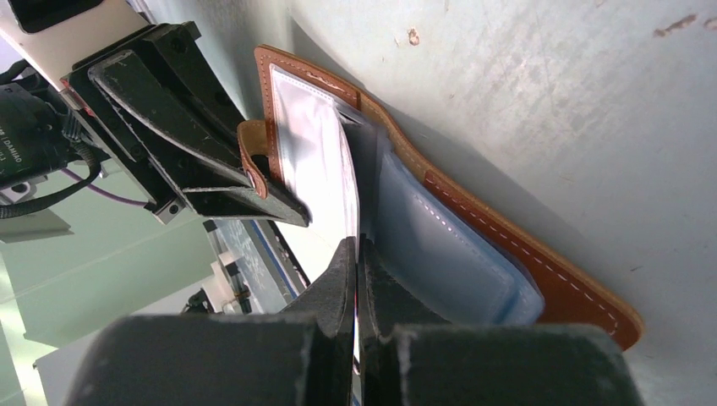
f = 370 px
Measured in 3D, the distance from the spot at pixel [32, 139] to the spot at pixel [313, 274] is 198 mm.
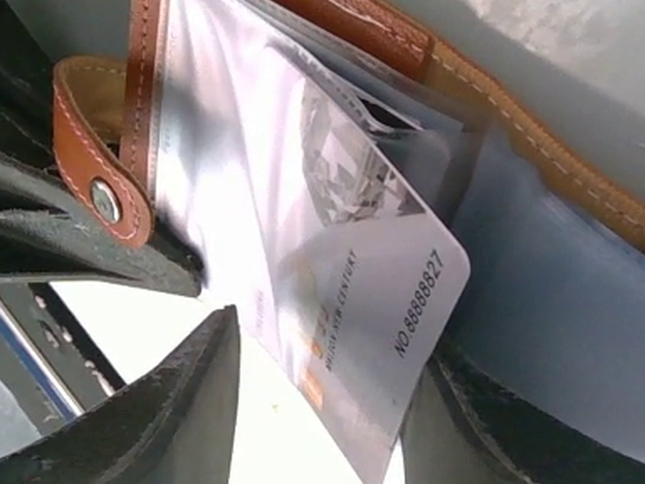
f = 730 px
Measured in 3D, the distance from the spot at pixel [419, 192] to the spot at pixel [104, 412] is 57 mm.
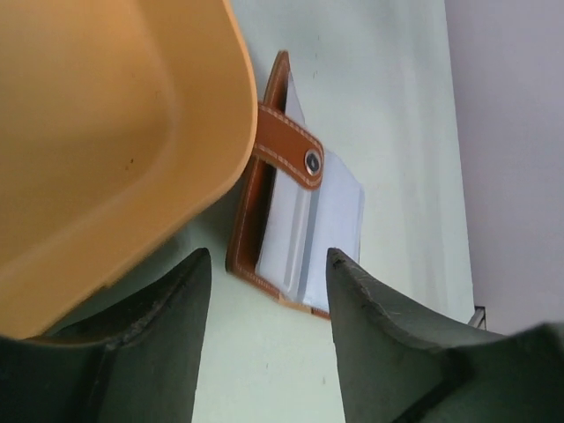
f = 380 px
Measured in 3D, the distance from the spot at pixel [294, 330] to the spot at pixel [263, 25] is 173 mm.
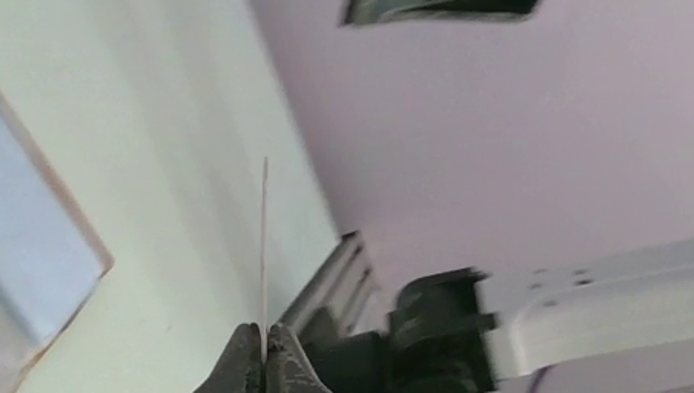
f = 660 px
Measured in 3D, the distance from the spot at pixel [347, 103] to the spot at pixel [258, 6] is 150 mm.
